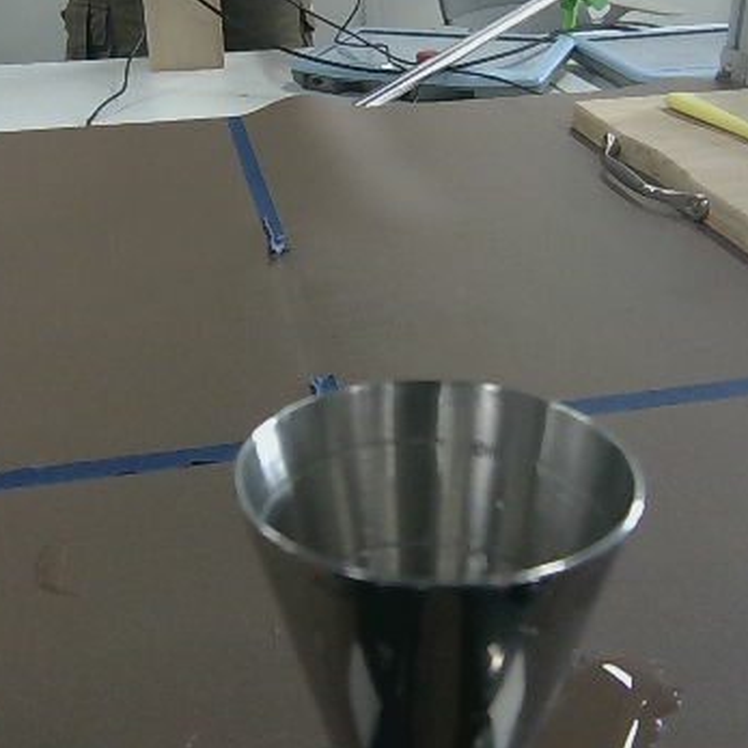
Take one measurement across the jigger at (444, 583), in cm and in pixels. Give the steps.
True size ~ 5.3 cm
Edge pixels: (270, 583), (604, 583)
Size in the image = 604 - 270 = 334 px
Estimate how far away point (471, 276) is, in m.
0.451
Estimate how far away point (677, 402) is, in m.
0.353
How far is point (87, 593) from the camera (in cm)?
27.2
